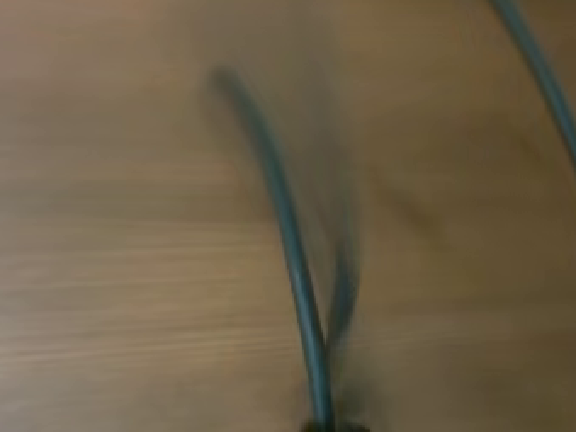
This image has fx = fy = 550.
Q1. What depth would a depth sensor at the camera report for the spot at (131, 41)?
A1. The spot at (131, 41) appears at a camera distance of 0.253m.

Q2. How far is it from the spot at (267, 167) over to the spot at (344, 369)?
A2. The estimated distance from the spot at (344, 369) to the spot at (267, 167) is 0.092m.

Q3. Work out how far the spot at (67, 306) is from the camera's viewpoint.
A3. The distance from the camera to the spot at (67, 306) comes out to 0.205m.

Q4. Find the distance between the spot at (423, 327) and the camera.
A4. The z-distance from the camera to the spot at (423, 327) is 0.228m.

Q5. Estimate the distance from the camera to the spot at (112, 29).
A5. Relative to the camera, the spot at (112, 29) sits at a depth of 0.254m.

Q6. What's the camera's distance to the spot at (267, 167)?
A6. Relative to the camera, the spot at (267, 167) sits at a depth of 0.243m.

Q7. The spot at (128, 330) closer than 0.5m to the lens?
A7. Yes.

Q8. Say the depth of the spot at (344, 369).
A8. From the lens, the spot at (344, 369) is about 0.215m away.

